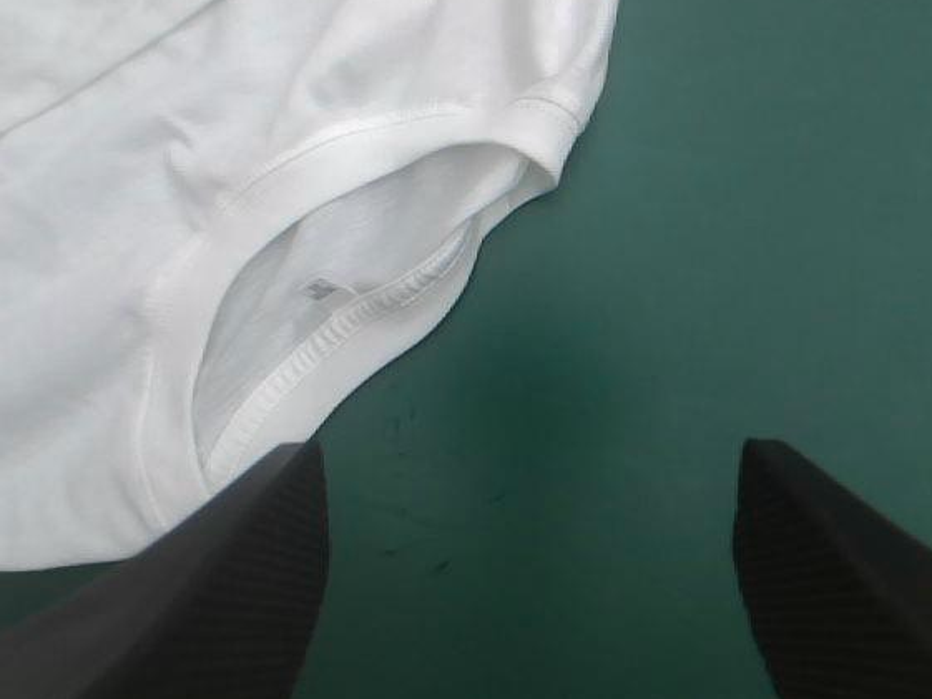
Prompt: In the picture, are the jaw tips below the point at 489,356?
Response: yes

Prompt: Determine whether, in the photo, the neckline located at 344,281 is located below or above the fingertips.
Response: above

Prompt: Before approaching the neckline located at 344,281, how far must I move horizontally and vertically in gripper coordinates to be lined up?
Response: 0.06 m to the left, then 0.03 m down

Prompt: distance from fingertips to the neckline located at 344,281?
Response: approx 0.19 m

